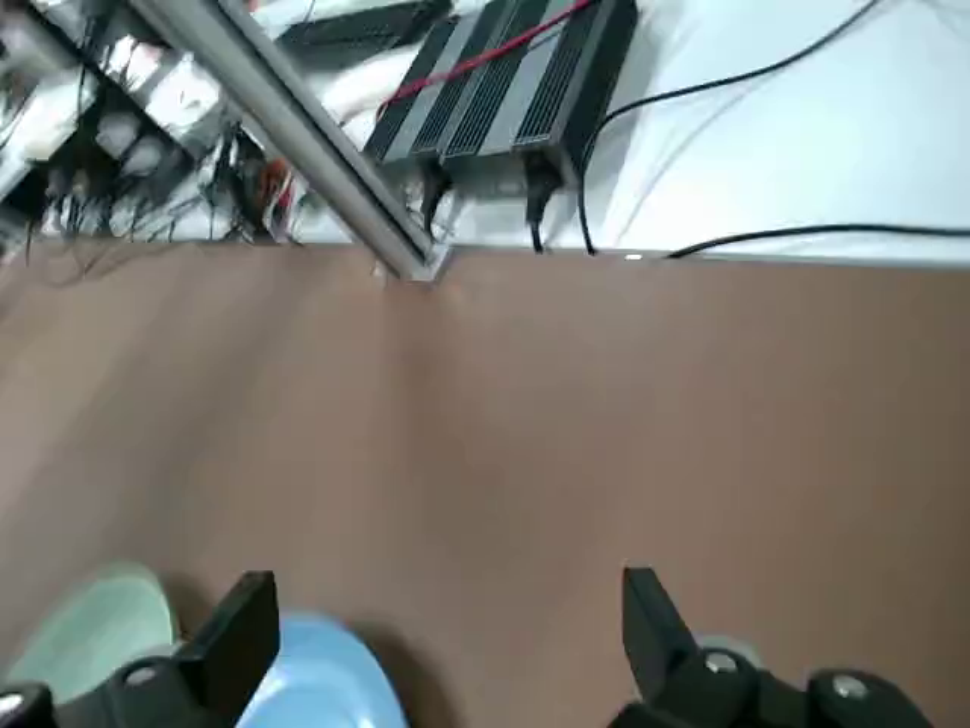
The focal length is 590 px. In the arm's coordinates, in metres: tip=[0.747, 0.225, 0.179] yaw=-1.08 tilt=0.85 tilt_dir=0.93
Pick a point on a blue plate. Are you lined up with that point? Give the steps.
Blue plate: at (325, 681)
Where the gripper would land if lowered vertically: (630, 670)
Offset right in the picture: about -0.182 m
Offset up in the picture: about 0.005 m
Picture right, in the arm's axes = (cos(yaw), sin(yaw)) = (cos(-1.08), sin(-1.08)) = (0.471, -0.882)
Picture up, in the arm's axes = (-sin(yaw), cos(yaw)) = (0.882, 0.471)
Move = offset right * picture right + offset up * picture up = -0.182 * (0.471, -0.882) + 0.005 * (0.882, 0.471) = (-0.081, 0.163) m
Target = tip + move = (0.747, 0.225) + (-0.081, 0.163) = (0.666, 0.388) m
Length of the move = sqrt((-0.081)^2 + 0.163^2) = 0.182 m
Lined up (within 0.02 m)? 0.182 >= 0.02, so no
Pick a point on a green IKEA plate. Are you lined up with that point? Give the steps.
Green IKEA plate: at (115, 621)
Where the gripper would land if lowered vertically: (630, 670)
Offset right in the picture: about -0.399 m
Offset up in the picture: about 0.061 m
Picture right, in the arm's axes = (cos(yaw), sin(yaw)) = (cos(-1.08), sin(-1.08)) = (0.471, -0.882)
Picture up, in the arm's axes = (-sin(yaw), cos(yaw)) = (0.882, 0.471)
Move = offset right * picture right + offset up * picture up = -0.399 * (0.471, -0.882) + 0.061 * (0.882, 0.471) = (-0.134, 0.381) m
Target = tip + move = (0.747, 0.225) + (-0.134, 0.381) = (0.613, 0.606) m
Length of the move = sqrt((-0.134)^2 + 0.381^2) = 0.404 m
Lined up (within 0.02 m)? 0.404 >= 0.02, so no
